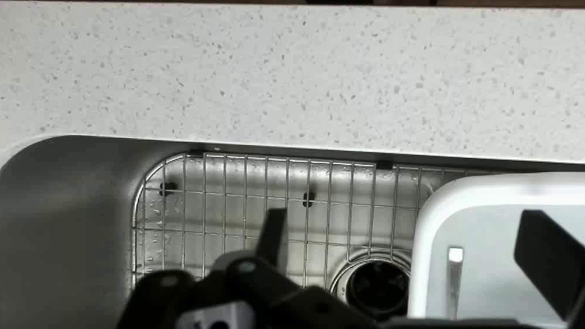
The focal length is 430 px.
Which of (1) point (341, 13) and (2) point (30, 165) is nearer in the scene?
(1) point (341, 13)

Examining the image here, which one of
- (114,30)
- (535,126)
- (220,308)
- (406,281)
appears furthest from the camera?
(406,281)

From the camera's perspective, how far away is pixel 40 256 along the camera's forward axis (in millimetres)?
455

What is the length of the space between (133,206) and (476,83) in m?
0.459

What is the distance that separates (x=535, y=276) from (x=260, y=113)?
0.217 metres

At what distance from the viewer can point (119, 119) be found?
336 millimetres

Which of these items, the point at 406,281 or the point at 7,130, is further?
the point at 406,281

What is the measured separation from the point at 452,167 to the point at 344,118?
25.8 centimetres

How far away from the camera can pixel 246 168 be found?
0.547 meters

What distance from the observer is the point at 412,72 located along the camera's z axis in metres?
0.293

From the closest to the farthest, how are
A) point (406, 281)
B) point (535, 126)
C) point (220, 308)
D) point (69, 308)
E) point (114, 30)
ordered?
point (220, 308)
point (535, 126)
point (114, 30)
point (69, 308)
point (406, 281)

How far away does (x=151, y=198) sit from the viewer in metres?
0.575

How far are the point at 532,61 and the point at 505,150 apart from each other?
6.1 cm

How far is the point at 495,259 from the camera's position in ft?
1.495

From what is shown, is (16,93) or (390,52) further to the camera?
(16,93)

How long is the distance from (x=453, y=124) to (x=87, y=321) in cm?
48.4

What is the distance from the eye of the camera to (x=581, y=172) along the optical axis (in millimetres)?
293

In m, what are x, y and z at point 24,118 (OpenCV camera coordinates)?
(-0.209, -0.036, 0.351)

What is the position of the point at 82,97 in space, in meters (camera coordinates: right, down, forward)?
(-0.159, -0.051, 0.341)

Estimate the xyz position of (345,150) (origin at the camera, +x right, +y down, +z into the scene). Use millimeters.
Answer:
(39, -10, 308)

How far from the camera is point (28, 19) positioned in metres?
0.345

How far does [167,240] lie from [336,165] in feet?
0.816

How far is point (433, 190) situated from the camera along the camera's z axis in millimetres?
513
